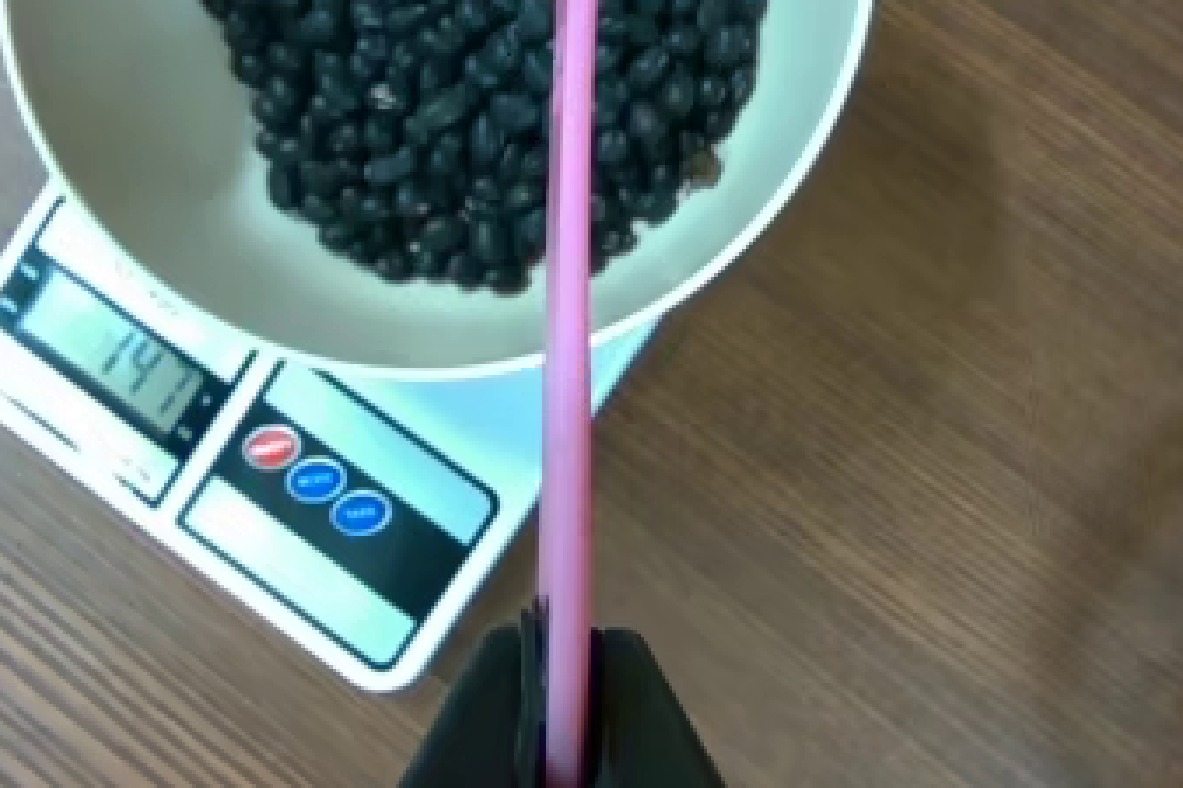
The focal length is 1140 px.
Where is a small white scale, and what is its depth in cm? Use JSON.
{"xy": [341, 492], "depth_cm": 28.6}
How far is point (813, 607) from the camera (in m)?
0.297
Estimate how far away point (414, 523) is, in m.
0.284
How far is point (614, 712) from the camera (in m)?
0.076
